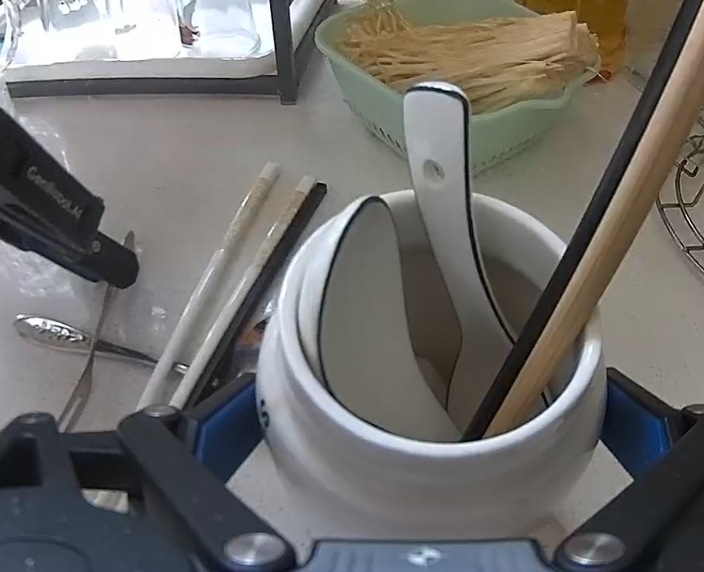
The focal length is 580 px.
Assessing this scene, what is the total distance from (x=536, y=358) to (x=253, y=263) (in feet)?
0.66

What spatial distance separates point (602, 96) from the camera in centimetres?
37.8

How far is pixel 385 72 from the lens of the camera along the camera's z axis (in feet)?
1.01

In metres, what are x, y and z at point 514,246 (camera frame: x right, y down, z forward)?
(0.038, -0.009, 0.130)

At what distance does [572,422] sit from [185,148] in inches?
12.69

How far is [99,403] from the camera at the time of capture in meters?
0.24

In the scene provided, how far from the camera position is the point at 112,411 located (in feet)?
0.80

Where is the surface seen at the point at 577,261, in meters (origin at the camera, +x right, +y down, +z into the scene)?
(0.043, -0.005, 0.104)

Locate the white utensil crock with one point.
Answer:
(430, 386)

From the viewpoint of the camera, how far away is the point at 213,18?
1.280 ft

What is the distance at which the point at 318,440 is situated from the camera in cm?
10.2

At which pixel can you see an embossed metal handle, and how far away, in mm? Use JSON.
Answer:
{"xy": [51, 332], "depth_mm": 272}

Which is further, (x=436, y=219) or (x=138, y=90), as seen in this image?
(x=138, y=90)

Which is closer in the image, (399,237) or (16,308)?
(399,237)

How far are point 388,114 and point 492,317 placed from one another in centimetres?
21.6

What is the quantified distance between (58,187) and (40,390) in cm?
10.8

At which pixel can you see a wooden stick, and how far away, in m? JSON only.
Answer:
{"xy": [668, 136], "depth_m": 0.101}

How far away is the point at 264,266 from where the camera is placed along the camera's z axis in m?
0.28

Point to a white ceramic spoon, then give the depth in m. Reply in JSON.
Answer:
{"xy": [442, 168], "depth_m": 0.121}

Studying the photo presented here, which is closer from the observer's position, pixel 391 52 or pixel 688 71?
pixel 688 71

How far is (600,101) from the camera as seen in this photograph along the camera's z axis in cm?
37.5
